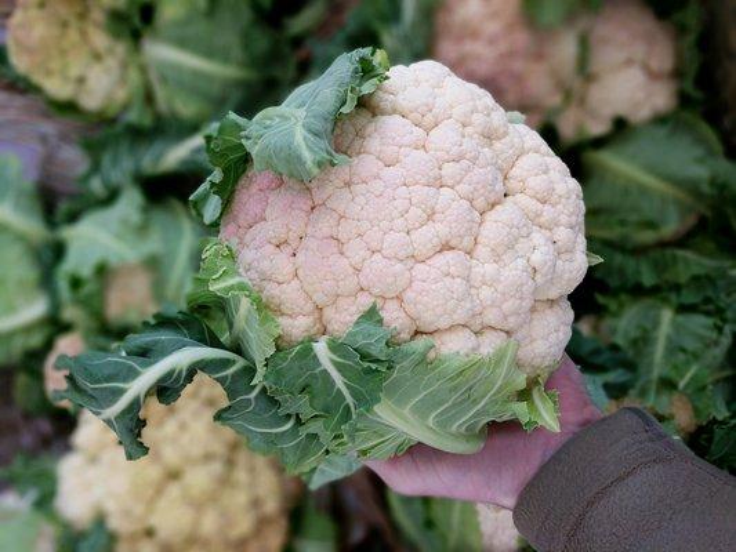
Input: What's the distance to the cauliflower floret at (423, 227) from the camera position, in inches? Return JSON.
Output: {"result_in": 24.2}
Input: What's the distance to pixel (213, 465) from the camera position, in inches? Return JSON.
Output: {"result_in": 35.9}
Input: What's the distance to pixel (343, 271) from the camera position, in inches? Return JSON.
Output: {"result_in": 24.1}
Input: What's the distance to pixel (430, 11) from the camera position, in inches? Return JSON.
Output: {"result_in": 36.0}
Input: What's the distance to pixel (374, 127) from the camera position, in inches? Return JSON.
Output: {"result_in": 24.6}
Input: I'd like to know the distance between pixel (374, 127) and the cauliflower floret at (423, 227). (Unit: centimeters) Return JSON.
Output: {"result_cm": 5.7}
